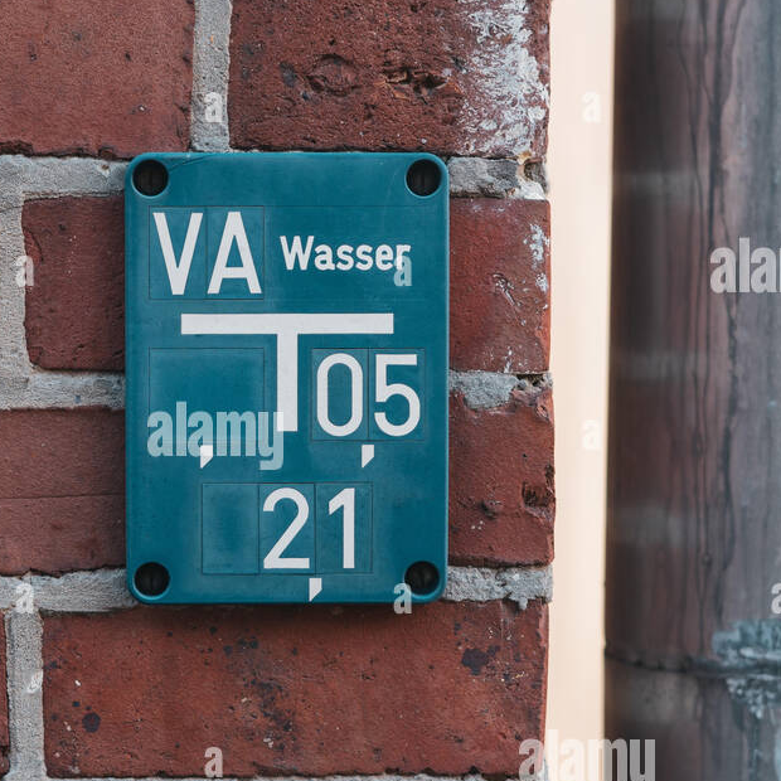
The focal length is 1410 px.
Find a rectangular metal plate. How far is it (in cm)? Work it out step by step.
Location: (286, 377)
Opposite edges: (282, 602), (286, 154)
Span in the image = √((286 - 282)² + (602 - 154)²) = 448 px
Real span ≈ 17.1 cm
Depth = focal length × real span / span in the image = 1410 × 17.1 / 448 = 53.8 cm
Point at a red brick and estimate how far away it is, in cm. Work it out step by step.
Location: (291, 689)
Opposite edges: (45, 694), (542, 684)
Span in the image = √((542 - 45)² + (694 - 684)²) = 497 px
Real span ≈ 19.5 cm
Depth = focal length × real span / span in the image = 1410 × 19.5 / 497 = 55.3 cm
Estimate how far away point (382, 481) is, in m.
0.539
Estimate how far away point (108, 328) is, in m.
0.549
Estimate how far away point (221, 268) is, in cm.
53.9
